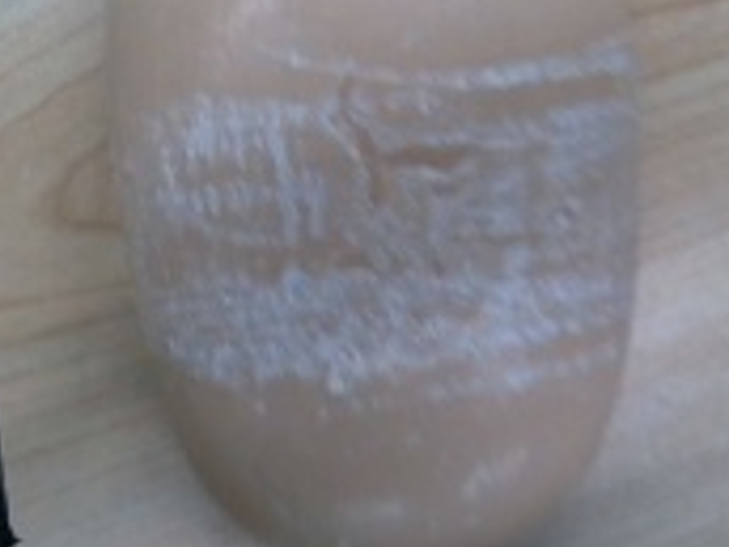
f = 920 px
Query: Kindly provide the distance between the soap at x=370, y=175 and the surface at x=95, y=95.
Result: 4.1 cm
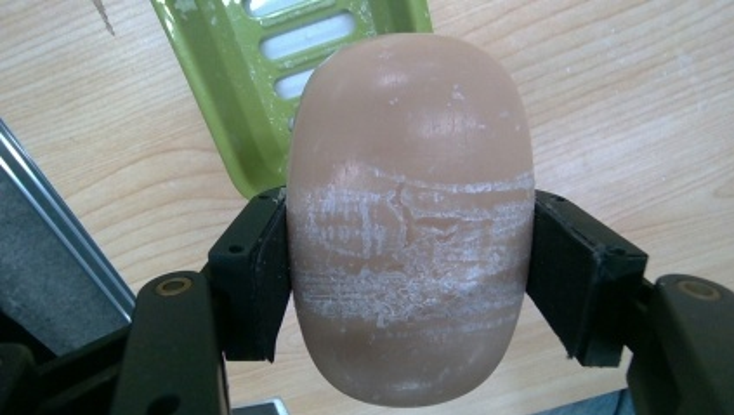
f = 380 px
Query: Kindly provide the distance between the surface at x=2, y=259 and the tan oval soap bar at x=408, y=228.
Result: 127.8 cm
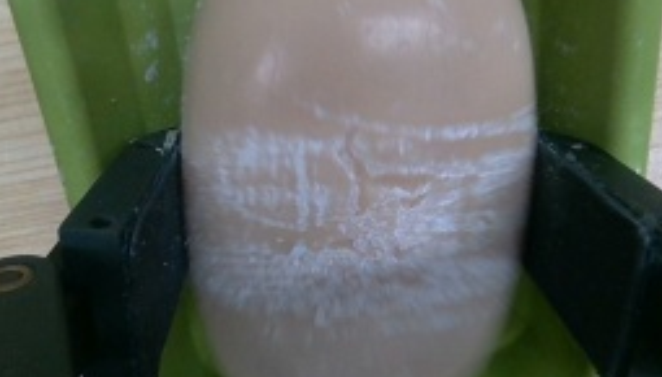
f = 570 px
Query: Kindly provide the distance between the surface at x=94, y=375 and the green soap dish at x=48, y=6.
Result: 5.3 cm
